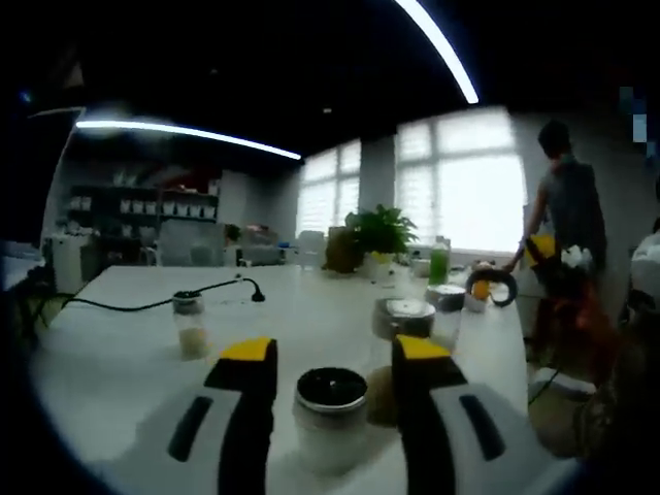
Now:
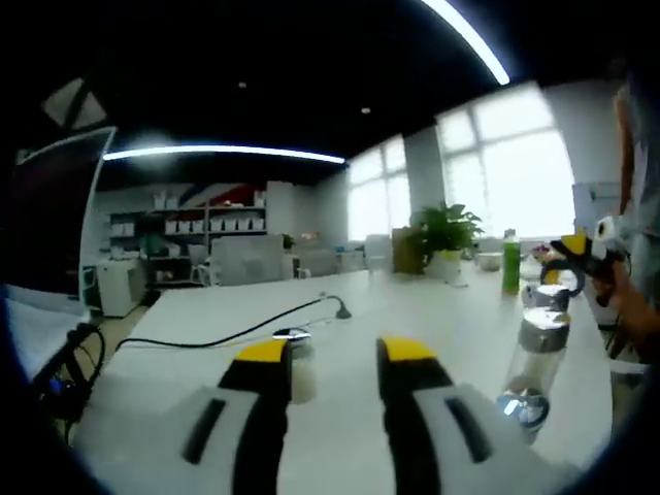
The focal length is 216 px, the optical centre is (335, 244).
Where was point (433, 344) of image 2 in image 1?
[333, 331]
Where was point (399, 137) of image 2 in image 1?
[357, 142]
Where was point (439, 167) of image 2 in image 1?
[393, 175]
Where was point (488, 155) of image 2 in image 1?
[444, 169]
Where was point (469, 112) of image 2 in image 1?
[431, 126]
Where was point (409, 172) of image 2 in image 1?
[362, 177]
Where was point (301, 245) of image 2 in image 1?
[247, 238]
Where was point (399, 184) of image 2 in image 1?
[350, 187]
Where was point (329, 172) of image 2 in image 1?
[284, 168]
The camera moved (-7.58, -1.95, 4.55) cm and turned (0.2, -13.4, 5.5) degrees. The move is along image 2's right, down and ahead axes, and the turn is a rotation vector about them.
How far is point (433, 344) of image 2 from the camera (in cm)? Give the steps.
In image 1: (333, 331)
Lens distortion: too large to triangulate
Depth by eye ≈ 33.0 cm
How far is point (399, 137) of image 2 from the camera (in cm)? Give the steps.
In image 1: (357, 142)
Lens distortion: too large to triangulate
Depth by eye ≈ 318.6 cm
